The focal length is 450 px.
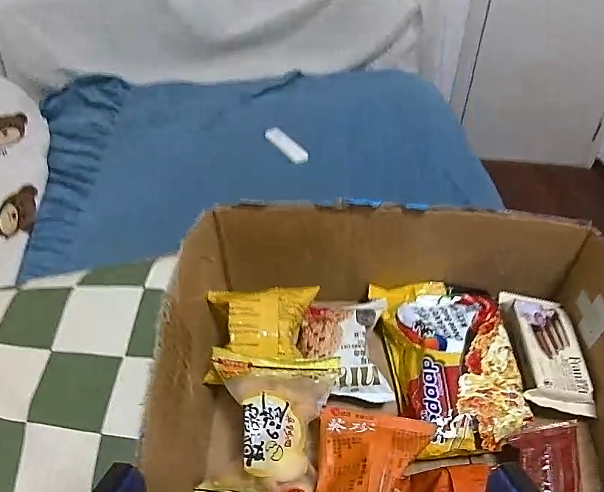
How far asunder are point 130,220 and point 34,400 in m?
0.698

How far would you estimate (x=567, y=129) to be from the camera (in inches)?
71.97

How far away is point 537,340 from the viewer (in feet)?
1.068

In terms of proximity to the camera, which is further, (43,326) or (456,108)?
(456,108)

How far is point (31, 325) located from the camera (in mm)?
374

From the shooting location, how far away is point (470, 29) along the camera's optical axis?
148.3cm

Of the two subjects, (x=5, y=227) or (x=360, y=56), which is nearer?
(x=5, y=227)

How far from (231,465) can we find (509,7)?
1755mm

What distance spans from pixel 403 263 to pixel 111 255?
721mm

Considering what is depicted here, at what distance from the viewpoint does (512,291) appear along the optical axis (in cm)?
38.5

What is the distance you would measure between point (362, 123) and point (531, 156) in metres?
1.155

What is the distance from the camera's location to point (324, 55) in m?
1.433

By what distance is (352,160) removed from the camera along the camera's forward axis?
3.661 feet

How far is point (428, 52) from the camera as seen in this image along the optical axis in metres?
1.489

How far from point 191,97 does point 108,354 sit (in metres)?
1.138

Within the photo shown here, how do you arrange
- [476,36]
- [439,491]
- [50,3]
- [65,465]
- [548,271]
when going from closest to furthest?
1. [439,491]
2. [65,465]
3. [548,271]
4. [50,3]
5. [476,36]

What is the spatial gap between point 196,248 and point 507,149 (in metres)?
1.932

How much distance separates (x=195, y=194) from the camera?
1.031m

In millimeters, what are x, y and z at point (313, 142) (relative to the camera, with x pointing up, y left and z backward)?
(273, -28, -1169)

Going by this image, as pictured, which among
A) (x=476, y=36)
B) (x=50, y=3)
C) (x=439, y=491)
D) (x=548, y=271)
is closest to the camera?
(x=439, y=491)

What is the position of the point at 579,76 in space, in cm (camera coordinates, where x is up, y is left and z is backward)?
(80.1, -117.2, -161.9)

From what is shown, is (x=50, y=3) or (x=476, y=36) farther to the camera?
(x=476, y=36)

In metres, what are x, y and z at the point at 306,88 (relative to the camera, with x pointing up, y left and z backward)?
(0.497, -0.012, -1.367)
